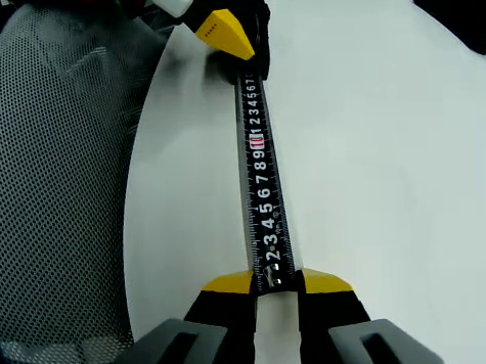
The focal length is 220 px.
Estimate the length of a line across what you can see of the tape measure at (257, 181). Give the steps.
Physical span ≈ 2.4 cm
Opposite edges: (242, 183), (278, 179)
Apparent span = sqrt((278 - 242)^2 + (183 - 179)^2) = 36 px
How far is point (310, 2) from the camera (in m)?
0.29
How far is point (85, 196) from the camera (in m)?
0.13
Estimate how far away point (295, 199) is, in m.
0.15
